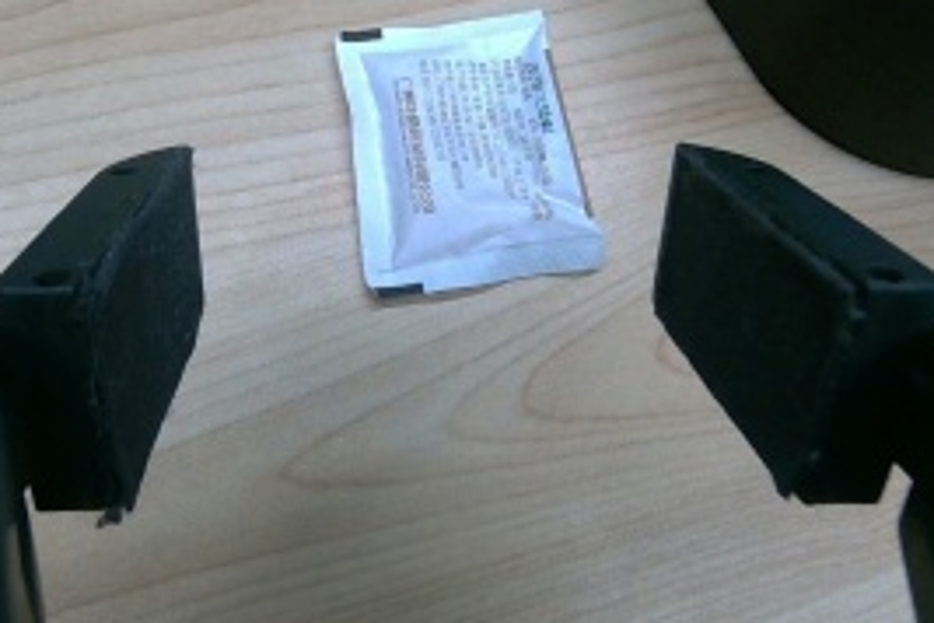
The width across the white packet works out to 0.047m.
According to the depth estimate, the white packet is 0.167m from the camera.
